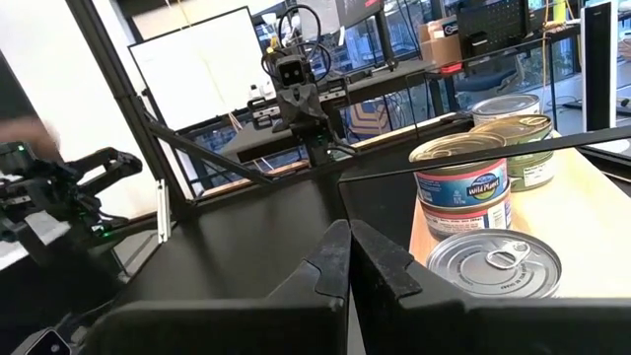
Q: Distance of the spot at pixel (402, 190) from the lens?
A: about 55.3 centimeters
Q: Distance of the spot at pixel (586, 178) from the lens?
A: about 34.9 centimeters
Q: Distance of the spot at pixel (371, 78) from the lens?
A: about 111.2 centimeters
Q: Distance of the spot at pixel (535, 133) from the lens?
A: about 33.1 centimeters
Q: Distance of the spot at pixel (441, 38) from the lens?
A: about 245.7 centimeters
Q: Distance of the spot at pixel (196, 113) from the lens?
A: about 284.2 centimeters
